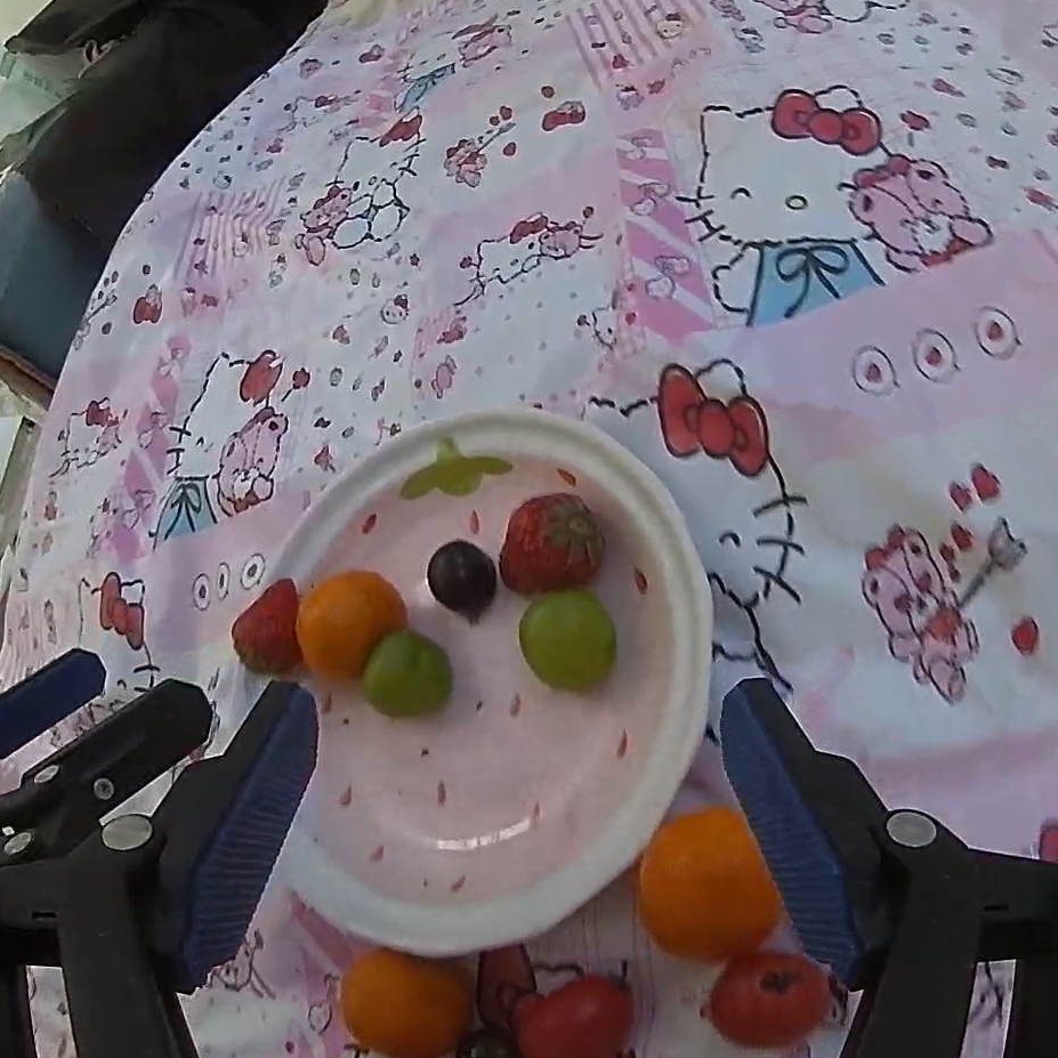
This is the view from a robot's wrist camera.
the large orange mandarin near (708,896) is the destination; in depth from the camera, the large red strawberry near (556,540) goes closer
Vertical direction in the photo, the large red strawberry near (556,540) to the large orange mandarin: down.
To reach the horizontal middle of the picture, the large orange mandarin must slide left.
